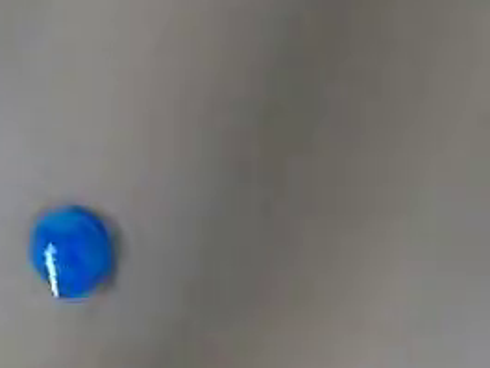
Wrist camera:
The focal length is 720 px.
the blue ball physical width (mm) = 60
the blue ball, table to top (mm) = 35
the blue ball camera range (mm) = 517
